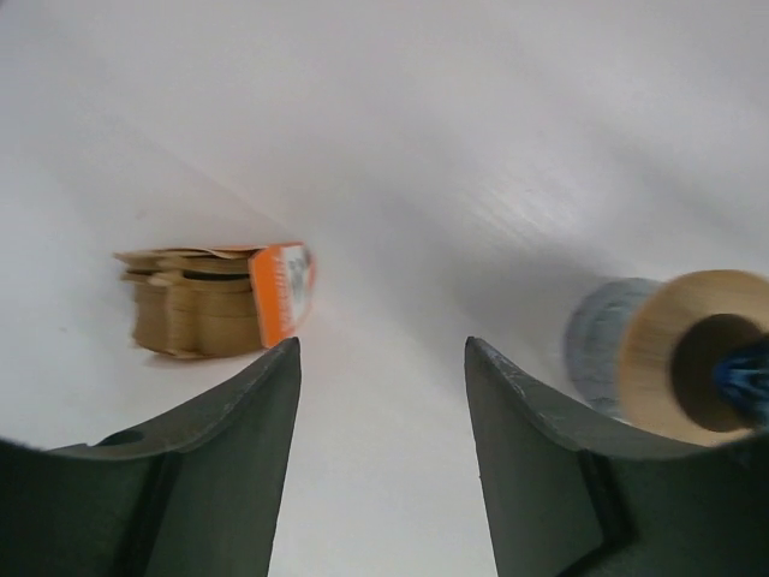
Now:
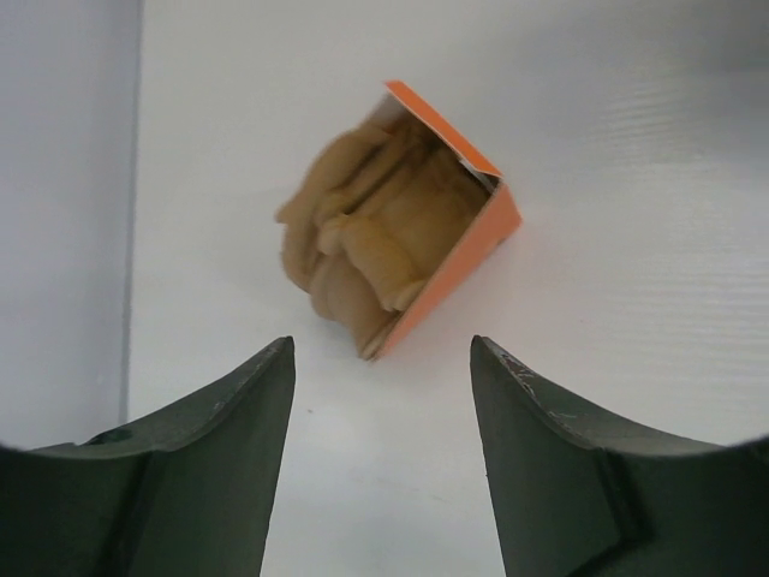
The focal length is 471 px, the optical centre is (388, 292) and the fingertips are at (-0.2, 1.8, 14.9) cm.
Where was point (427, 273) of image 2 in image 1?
[208, 354]
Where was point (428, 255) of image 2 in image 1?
[218, 341]
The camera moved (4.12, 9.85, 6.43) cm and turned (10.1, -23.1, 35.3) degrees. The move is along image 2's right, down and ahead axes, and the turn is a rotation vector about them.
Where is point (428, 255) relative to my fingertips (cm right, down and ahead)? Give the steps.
In image 1: (218, 341)
Lens distortion: small
With the camera's turn undone = (218, 341) rotated by (-10.1, 23.1, -35.3) degrees = (485, 453)
Disparity in y = 453 - 255 = 198 px
Pixels from centre = 453 - 292 = 161 px
Depth = (focal length × move down - pixels from centre × move ahead) / disparity = (471 × 9.85 - 161 × 6.43) / 198 = (4639.35 - 1035.23) / 198 = 3604.12 / 198 = 18.2 cm
Right of the camera = (x - centre x) × depth / focal length = (428 - 388) × 18.2 / 471 = 1.5 cm
Down from the camera = (y - centre y) × depth / focal length = (255 - 292) × 18.2 / 471 = -1.4 cm
Offset = (right, down, depth) - fingertips = (1.5, -1.4, 18.2) - (-0.2, 1.8, 14.9) = (1.7, -3.2, 3.3) cm
Between the fingers? no
